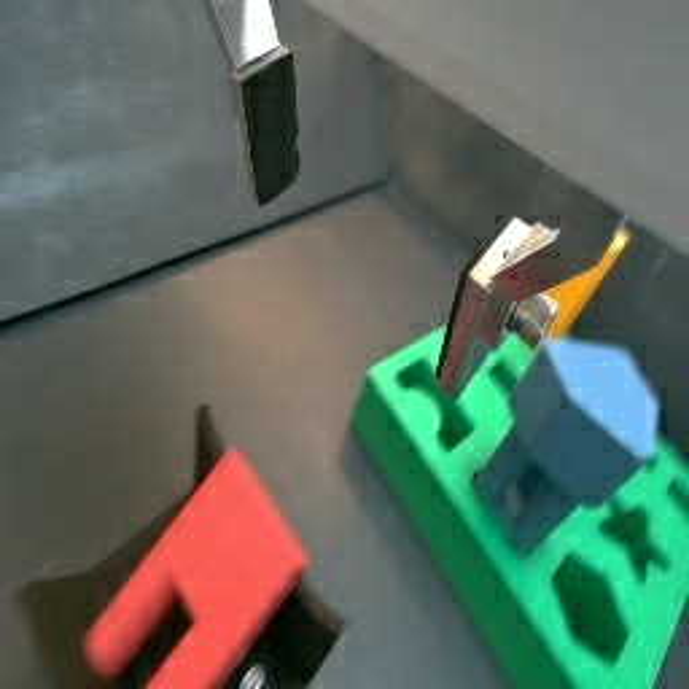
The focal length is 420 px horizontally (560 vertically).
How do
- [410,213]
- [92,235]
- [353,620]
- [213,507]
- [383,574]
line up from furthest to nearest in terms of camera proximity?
[410,213] > [92,235] > [383,574] > [353,620] > [213,507]

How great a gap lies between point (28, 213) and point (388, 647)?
0.360 meters

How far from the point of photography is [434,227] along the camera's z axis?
1.903 feet

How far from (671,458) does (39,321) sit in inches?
21.63

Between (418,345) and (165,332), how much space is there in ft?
0.715

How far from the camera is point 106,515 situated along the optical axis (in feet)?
0.883

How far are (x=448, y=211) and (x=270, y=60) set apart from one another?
0.465 m

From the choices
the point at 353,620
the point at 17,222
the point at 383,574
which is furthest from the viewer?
the point at 17,222

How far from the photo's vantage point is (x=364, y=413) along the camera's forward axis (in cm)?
34.5

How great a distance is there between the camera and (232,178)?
17.39 inches

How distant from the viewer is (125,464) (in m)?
0.290

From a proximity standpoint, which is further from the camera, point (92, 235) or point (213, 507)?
point (92, 235)

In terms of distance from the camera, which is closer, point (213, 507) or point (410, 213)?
point (213, 507)

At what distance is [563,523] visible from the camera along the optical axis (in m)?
0.304

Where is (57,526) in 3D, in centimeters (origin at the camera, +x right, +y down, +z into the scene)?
(-17.3, 8.5, 25.8)

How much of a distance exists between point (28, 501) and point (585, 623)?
15.12 inches

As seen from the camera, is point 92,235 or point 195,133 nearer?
point 92,235

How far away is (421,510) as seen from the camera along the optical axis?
0.316 m

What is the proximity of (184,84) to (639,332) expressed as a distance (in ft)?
1.692

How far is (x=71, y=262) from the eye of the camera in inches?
13.50

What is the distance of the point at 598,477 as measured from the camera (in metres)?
0.224

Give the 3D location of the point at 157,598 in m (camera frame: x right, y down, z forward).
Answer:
(-0.091, 0.097, 0.212)

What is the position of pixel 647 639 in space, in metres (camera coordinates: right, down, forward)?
(0.203, 0.144, 0.272)
